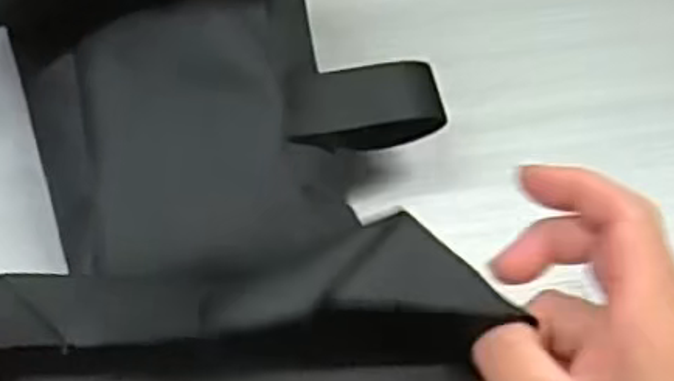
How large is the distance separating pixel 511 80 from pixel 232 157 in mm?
187

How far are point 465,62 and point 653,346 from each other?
201 millimetres

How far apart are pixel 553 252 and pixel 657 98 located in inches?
6.19

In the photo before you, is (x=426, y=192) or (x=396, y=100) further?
(x=426, y=192)

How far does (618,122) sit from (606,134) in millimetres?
11

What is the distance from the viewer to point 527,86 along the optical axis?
1.495 ft

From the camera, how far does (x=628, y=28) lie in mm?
482

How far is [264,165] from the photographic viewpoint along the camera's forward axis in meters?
0.325

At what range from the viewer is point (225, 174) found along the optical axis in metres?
0.321

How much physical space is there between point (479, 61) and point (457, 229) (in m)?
0.103

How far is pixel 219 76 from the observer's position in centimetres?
33.0

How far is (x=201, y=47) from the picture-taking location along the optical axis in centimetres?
33.2

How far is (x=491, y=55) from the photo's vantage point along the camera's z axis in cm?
46.1

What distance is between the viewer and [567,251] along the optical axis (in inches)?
13.41

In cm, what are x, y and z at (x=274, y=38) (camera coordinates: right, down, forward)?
(-2.4, -5.9, 34.3)

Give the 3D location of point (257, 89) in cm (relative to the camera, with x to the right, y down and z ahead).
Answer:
(-3.0, -3.8, 33.0)

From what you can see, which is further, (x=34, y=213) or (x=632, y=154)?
(x=632, y=154)

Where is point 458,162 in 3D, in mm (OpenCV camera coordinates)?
(55, -13, 419)

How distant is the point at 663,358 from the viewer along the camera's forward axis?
0.948 feet

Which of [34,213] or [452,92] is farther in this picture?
[452,92]

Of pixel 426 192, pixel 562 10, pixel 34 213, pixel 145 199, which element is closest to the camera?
pixel 145 199

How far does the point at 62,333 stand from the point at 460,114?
0.761 feet

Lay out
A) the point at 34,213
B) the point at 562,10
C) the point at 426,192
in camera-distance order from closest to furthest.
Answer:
the point at 34,213 → the point at 426,192 → the point at 562,10
